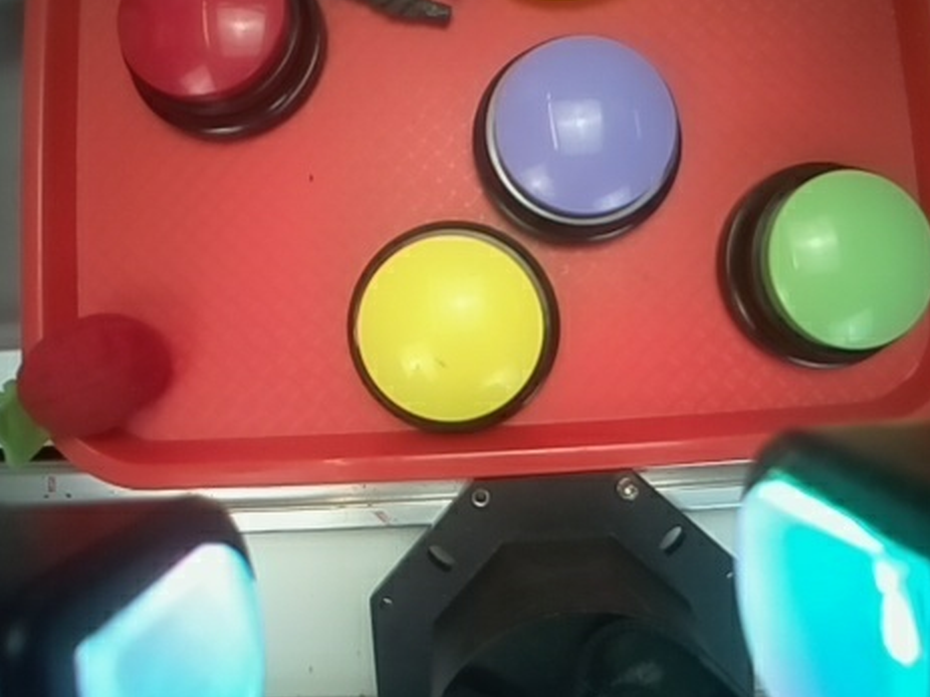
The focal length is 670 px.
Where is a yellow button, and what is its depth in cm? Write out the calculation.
Position in the image: (452, 326)
Opposite edges: (453, 223), (453, 430)
Size in the image = 430 − 223 = 207 px
Physical size ≈ 8.4 cm
Distance from the camera = focal length × physical size ÷ size in the image = 670 × 8.4 ÷ 207 = 27.2 cm
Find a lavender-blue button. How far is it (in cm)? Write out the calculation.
Position in the image: (581, 127)
Opposite edges: (485, 132), (679, 132)
Size in the image = 679 − 485 = 194 px
Physical size ≈ 7.9 cm
Distance from the camera = focal length × physical size ÷ size in the image = 670 × 7.9 ÷ 194 = 27.3 cm
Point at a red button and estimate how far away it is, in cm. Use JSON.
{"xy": [207, 21], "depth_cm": 27.2}
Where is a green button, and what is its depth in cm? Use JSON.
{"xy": [852, 262], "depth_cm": 25.8}
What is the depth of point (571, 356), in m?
0.294
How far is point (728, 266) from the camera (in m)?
0.286
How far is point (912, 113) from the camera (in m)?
0.298
